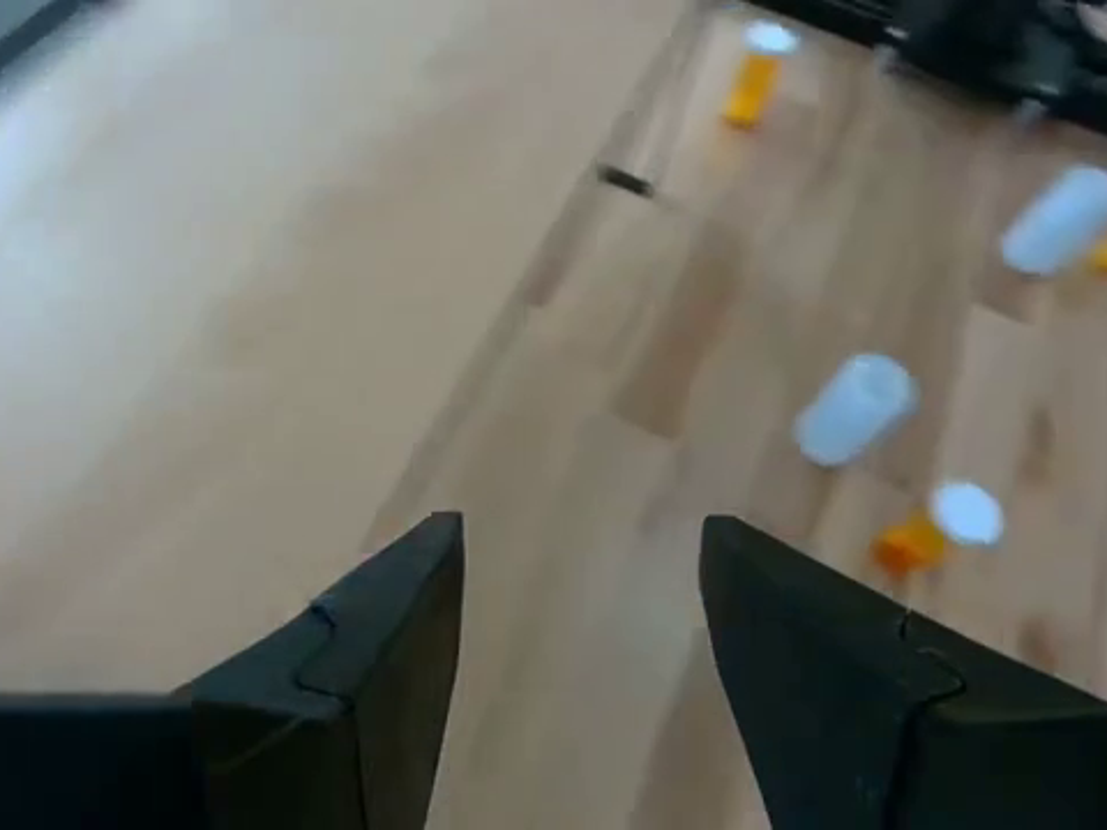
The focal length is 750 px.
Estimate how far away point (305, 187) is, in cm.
25.0
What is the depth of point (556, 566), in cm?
35.1
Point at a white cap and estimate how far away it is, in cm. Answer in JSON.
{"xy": [967, 515], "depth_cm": 31.3}
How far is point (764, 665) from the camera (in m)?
0.086
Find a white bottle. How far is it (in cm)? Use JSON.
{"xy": [859, 406], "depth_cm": 34.3}
